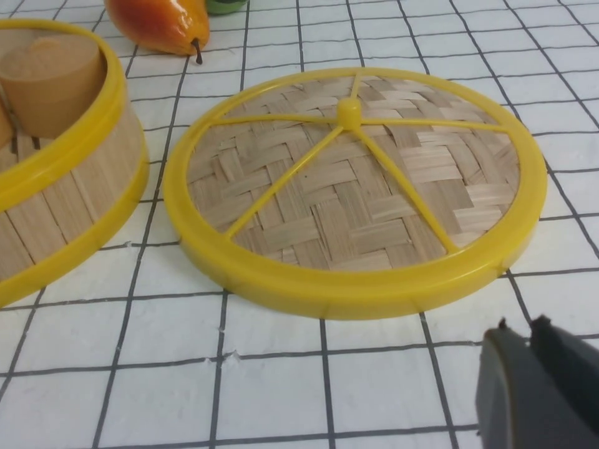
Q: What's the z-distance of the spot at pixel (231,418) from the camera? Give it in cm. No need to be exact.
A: 23 cm from the camera.
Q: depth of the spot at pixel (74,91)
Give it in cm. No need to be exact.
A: Approximately 34 cm.
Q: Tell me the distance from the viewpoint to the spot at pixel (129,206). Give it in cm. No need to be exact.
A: The spot at pixel (129,206) sits about 33 cm away.
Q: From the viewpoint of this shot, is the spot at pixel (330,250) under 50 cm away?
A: yep
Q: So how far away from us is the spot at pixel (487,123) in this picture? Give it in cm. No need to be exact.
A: Around 34 cm.
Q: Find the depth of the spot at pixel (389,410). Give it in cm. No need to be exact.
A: The depth is 23 cm.
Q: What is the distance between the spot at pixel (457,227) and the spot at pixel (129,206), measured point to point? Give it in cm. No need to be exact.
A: Roughly 18 cm.
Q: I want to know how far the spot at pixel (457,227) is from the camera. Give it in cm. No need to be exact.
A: 28 cm or so.
